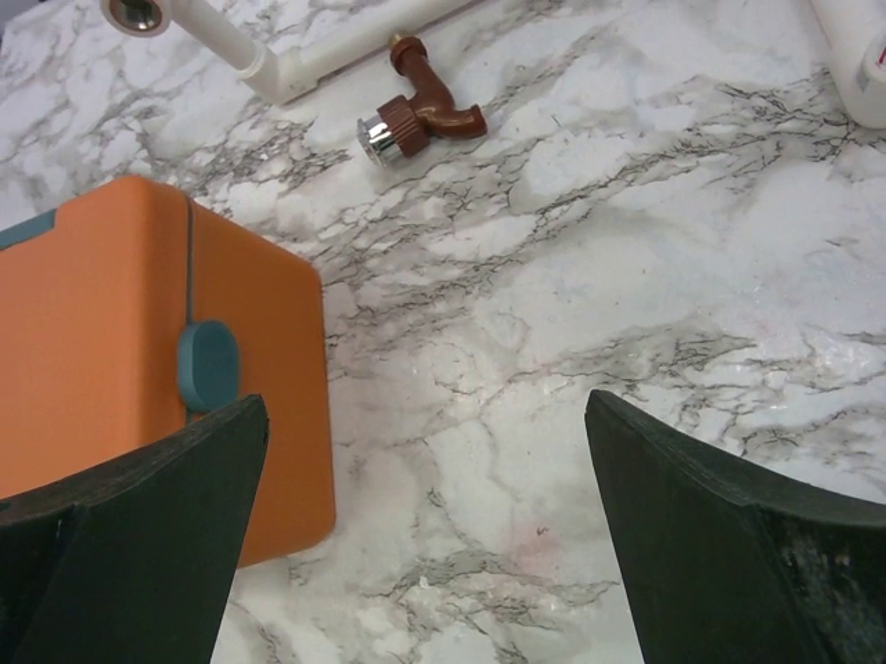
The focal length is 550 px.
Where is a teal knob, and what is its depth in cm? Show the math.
Pixel: (208, 345)
Edge pixels: (177, 366), (238, 366)
Span in pixels = 238 - 177 = 61 px
Actual span ≈ 3.2 cm
Depth = focal length * actual span / span in pixels = 550 * 3.2 / 61 = 28.9 cm
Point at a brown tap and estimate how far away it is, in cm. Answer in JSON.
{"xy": [407, 123], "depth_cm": 36.7}
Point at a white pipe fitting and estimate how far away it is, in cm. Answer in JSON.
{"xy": [853, 24], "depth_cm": 26.9}
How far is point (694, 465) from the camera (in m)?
0.091
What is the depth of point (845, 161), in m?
0.284
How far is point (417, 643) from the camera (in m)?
0.328
